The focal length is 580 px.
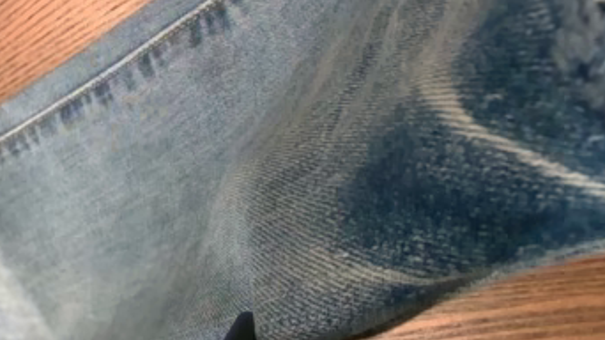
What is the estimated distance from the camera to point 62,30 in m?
0.216

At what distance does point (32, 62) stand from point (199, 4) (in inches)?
3.52

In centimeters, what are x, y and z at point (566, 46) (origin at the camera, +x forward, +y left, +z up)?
(13.0, -5.9, 2.8)

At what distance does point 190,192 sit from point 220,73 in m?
0.047

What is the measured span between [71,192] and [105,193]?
1.9 centimetres

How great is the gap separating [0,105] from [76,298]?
9.4cm

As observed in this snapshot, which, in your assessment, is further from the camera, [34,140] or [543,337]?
[34,140]

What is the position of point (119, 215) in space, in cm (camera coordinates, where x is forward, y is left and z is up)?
(23.4, 7.5, -1.8)

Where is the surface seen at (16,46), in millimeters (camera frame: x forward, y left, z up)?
(230, 119, 51)

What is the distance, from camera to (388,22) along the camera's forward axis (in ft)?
0.505

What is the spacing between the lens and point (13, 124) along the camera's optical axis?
244mm

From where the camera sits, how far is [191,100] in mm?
198

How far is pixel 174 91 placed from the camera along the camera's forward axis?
0.200 meters

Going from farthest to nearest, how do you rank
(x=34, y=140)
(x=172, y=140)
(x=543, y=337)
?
(x=34, y=140) > (x=172, y=140) > (x=543, y=337)

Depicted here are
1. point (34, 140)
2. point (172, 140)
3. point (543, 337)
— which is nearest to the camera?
point (543, 337)

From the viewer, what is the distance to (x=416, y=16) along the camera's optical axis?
14.8 centimetres

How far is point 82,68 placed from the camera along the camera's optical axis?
21.5 centimetres

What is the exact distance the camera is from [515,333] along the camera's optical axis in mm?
179

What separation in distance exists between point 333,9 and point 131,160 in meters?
0.102

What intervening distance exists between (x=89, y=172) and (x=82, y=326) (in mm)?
83

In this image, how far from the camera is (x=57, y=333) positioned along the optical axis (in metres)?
0.282
